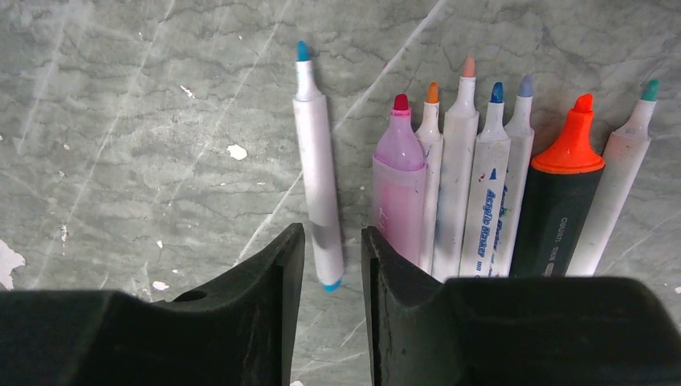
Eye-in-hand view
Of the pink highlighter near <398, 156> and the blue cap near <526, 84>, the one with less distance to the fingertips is the pink highlighter.
